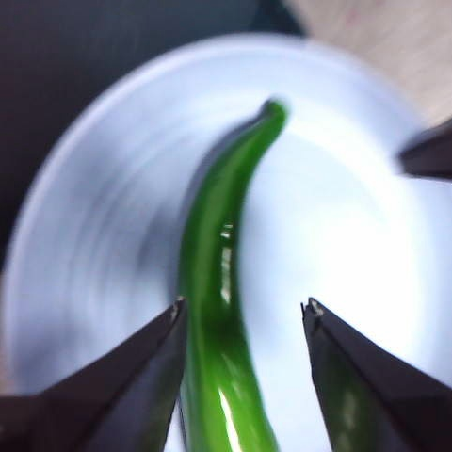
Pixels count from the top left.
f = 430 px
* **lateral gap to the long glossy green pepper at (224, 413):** left by 1.1 cm
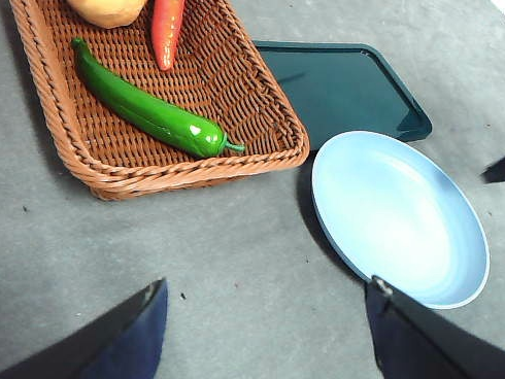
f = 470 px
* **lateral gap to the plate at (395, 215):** right by 12.9 cm
